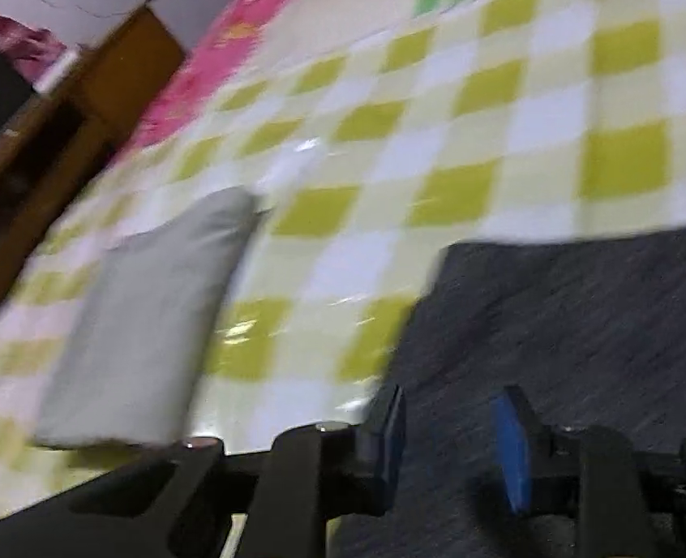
From where the picture was taken, the surface at (117, 303) is about 48 cm away.
Measured from the camera, the surface at (126, 139) is 148 cm away.
In camera coordinates, the surface at (293, 499) has a depth of 8 cm.
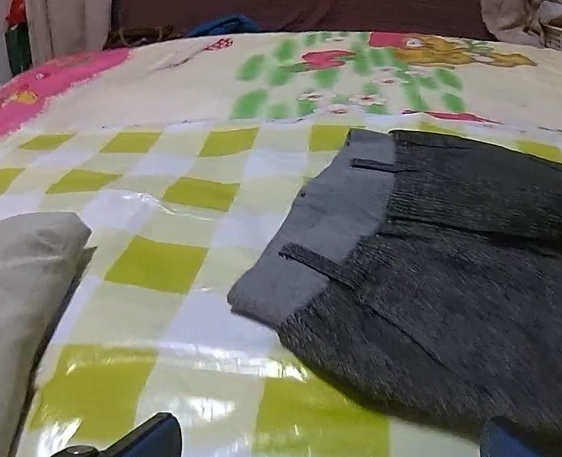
From where the picture was taken, the surface at (320, 177) is about 39 cm away.
Measured from the camera, the surface at (348, 226) is 33 cm away.
In camera coordinates, the surface at (93, 244) has a depth of 32 cm.
